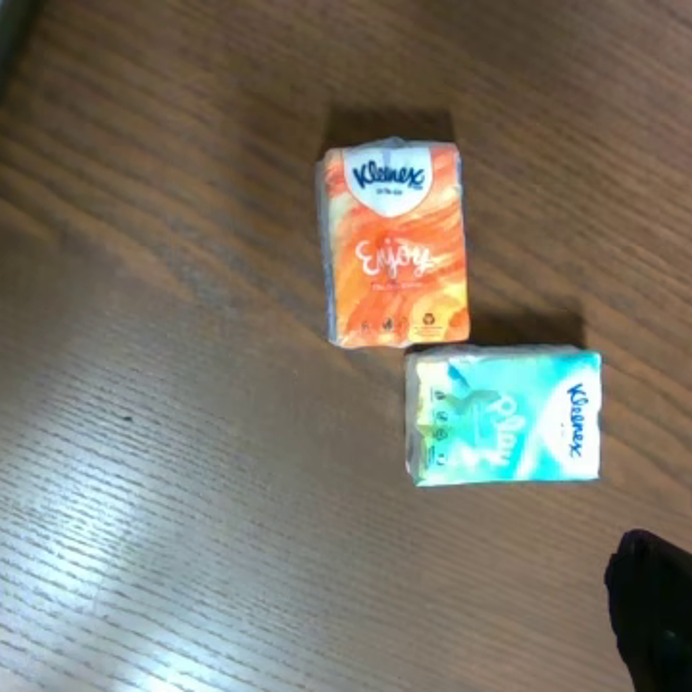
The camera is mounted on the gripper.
lateral correction for the orange tissue pack at (391, 179): right
lateral correction for the mint wipes pouch at (502, 402): right
Cam view up-or-down from the gripper axis for the orange tissue pack at (391, 179): up
